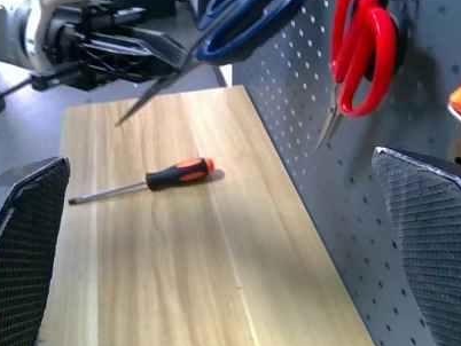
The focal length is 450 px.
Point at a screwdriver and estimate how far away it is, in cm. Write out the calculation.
Pixel: (192, 170)
Endpoints: (70, 204), (213, 163)
Span in the image = sqrt((213 - 70)^2 + (204 - 163)^2) = 149 px
Real span ≈ 17.7 cm
Distance = focal length * real span / span in the image = 450 * 17.7 / 149 = 53.5 cm
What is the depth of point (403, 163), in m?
0.092
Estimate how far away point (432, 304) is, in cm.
8.2
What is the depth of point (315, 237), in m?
0.470
